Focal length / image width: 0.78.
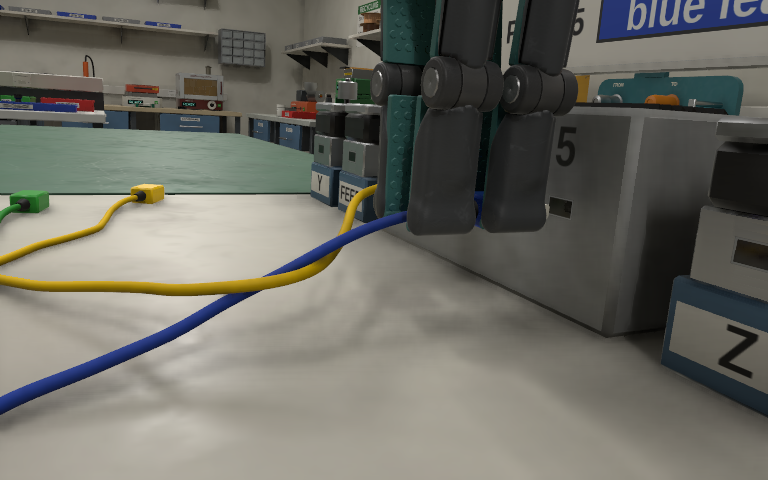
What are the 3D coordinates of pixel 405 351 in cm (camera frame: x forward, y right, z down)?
(20.5, 0.7, 3.8)

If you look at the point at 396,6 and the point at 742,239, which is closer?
the point at 742,239

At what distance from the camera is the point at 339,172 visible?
0.490 meters

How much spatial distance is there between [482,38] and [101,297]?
17.5 centimetres

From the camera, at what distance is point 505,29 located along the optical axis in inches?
18.55

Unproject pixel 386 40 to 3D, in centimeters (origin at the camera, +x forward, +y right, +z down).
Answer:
(22.0, 0.1, -7.2)

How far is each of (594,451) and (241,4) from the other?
6025 millimetres

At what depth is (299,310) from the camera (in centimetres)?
24.0

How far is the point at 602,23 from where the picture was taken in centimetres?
38.1

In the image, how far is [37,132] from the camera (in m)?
1.145

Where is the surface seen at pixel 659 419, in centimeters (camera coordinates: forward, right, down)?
(16.8, 7.6, 5.0)

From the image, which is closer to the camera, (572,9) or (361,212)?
(572,9)

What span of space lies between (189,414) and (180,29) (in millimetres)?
5629

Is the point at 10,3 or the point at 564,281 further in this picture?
the point at 10,3

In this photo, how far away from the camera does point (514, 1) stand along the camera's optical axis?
0.460m

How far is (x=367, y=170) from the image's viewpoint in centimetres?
43.0

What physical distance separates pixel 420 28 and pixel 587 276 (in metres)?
0.113

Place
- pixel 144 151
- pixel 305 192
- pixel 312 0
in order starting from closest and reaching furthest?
pixel 305 192, pixel 144 151, pixel 312 0

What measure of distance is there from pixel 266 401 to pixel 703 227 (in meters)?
0.141

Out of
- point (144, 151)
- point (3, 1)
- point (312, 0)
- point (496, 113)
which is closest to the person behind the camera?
point (496, 113)

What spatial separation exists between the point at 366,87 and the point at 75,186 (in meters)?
3.426

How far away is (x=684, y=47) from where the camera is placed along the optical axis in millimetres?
328

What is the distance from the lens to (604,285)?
22.5 centimetres
